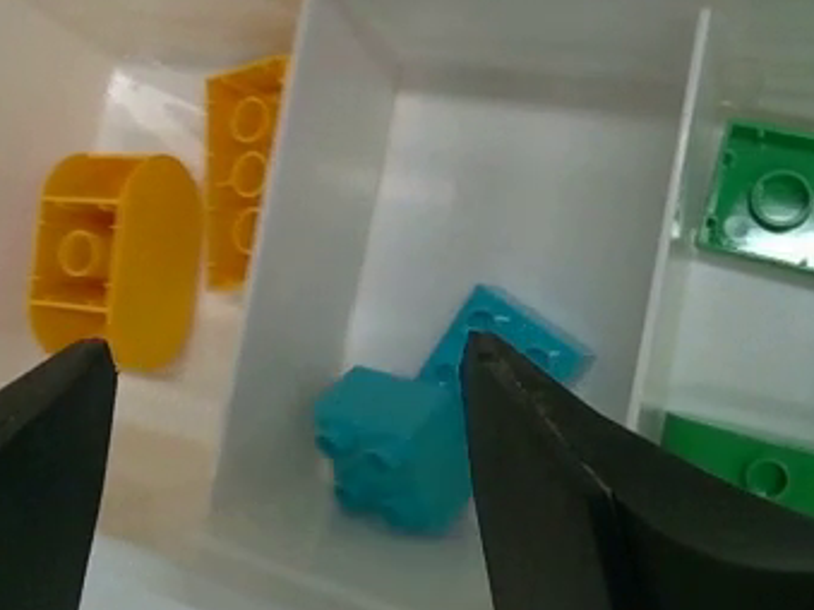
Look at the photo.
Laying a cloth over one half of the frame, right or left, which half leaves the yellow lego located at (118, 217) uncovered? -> Right.
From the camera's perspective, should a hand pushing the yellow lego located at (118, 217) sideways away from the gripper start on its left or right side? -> Right.
